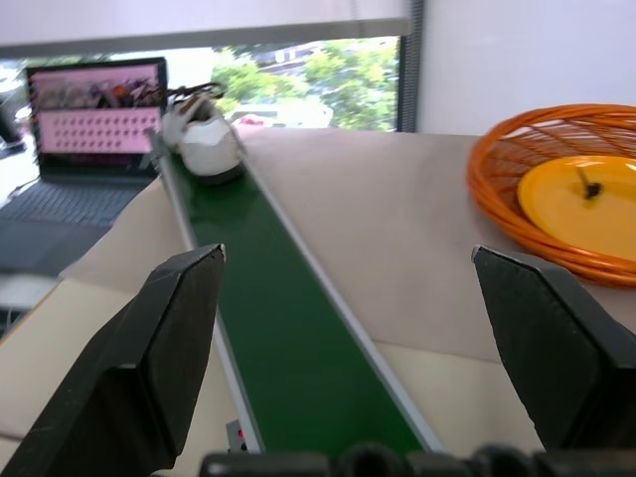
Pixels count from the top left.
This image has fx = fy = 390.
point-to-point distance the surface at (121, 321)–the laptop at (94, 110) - 87cm
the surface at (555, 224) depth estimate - 38cm
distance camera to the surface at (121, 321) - 7cm
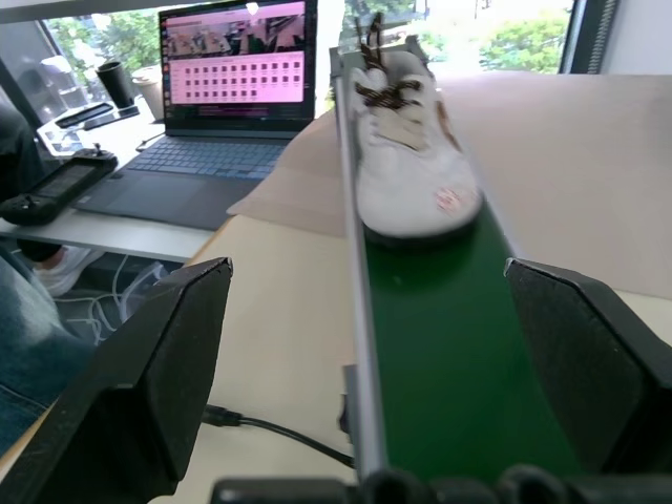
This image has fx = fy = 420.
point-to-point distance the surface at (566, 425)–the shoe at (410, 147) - 16cm
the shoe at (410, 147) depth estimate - 22cm
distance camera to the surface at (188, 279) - 8cm
